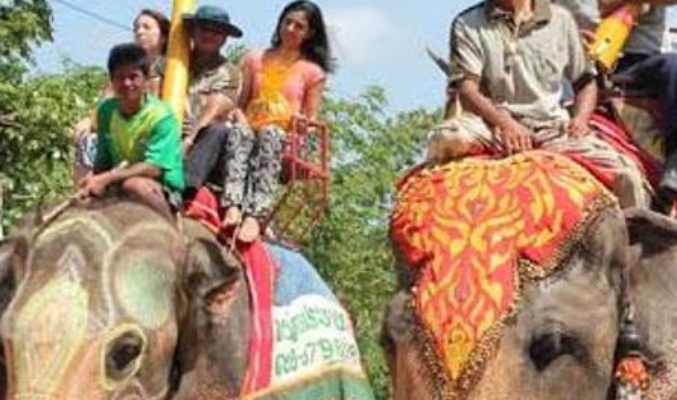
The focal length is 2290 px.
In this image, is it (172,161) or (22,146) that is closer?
(172,161)

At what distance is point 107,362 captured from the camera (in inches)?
298

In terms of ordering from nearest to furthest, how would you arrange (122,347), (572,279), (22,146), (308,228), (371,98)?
(572,279)
(122,347)
(308,228)
(22,146)
(371,98)

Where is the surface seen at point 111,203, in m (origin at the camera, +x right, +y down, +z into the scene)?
(-0.82, 0.01, 8.28)

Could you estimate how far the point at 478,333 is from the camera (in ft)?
19.7

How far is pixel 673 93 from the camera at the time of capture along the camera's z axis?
25.3 ft

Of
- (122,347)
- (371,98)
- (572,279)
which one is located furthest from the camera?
(371,98)

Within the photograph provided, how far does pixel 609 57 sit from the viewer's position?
7.68 metres

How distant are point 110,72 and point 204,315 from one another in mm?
1056

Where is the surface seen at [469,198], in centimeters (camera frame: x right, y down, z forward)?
(37, 0, 640)

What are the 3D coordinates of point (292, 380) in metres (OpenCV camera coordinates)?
(-0.17, 0.69, 8.78)

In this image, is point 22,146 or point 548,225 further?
point 22,146

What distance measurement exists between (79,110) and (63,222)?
28.9 ft

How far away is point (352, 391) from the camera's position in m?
9.11

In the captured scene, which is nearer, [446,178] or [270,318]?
[446,178]

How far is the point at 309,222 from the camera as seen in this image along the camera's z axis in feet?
33.8

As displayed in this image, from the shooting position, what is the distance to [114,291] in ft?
25.6

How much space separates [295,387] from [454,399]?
2.93 m

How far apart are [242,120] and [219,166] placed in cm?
25

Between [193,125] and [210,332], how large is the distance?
1.23m

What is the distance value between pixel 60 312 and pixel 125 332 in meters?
0.25

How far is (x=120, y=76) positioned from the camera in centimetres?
858

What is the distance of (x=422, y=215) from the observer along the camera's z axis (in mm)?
6402
